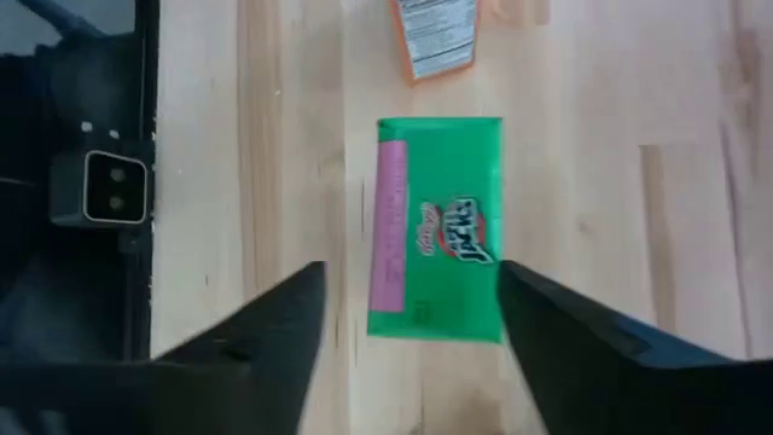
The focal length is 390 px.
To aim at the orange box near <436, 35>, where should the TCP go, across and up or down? Right by 1.6 cm, up by 7.2 cm.
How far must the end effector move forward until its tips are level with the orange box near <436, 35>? About 12.4 cm.
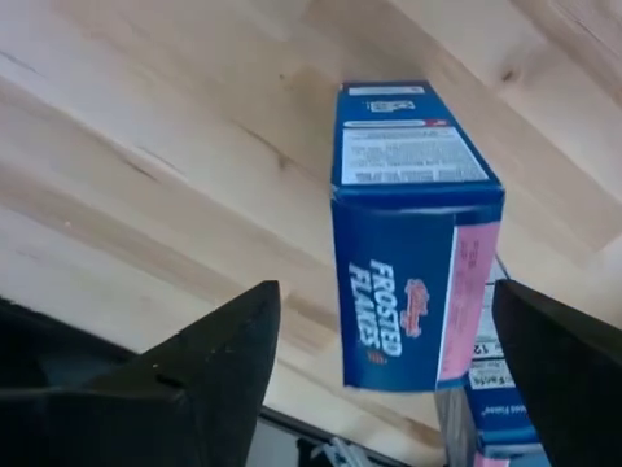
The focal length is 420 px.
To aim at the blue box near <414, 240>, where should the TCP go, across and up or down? Right by 0.3 cm, up by 1.7 cm.
